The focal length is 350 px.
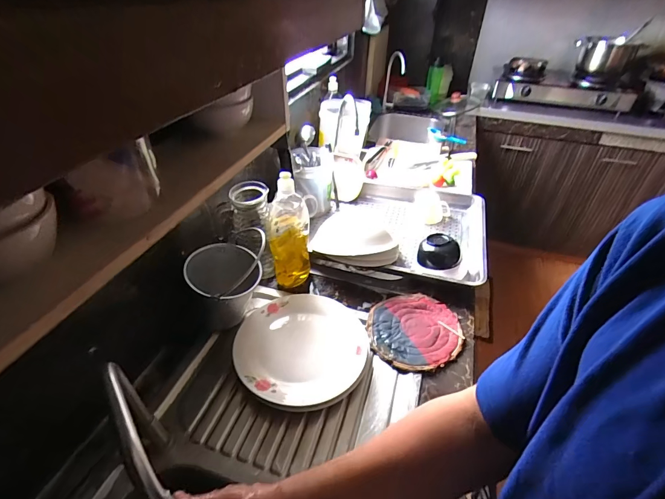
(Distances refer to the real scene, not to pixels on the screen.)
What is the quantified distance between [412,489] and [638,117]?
2191 mm

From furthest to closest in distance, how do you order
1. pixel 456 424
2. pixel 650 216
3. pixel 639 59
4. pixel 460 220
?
pixel 639 59
pixel 460 220
pixel 456 424
pixel 650 216

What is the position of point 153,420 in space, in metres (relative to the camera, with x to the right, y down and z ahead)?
(-0.263, 0.252, 0.522)

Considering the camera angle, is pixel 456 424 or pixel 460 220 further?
pixel 460 220

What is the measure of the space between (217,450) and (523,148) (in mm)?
1942

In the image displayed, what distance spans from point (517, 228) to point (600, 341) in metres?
2.036

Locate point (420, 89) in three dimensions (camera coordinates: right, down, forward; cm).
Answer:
(49.5, -89.6, 199.1)

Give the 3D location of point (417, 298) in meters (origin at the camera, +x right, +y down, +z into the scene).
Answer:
(0.193, 0.112, 0.805)

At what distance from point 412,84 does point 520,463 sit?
1.983 metres

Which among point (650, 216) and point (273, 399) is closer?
point (650, 216)

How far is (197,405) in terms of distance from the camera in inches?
26.29

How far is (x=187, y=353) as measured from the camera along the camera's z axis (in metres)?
0.661

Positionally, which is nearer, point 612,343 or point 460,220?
point 612,343

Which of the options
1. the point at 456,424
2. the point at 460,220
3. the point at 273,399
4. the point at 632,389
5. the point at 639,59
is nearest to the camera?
the point at 632,389

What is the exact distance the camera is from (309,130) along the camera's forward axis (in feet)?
3.448

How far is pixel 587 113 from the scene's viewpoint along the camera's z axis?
1.765m

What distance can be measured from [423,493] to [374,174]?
1008 millimetres

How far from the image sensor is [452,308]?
806 mm

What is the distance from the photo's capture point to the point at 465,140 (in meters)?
1.483

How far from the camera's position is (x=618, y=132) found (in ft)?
5.688

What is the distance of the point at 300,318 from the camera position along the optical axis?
0.716 m

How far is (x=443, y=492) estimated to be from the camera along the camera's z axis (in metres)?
0.369

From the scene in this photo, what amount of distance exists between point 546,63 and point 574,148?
0.496 m
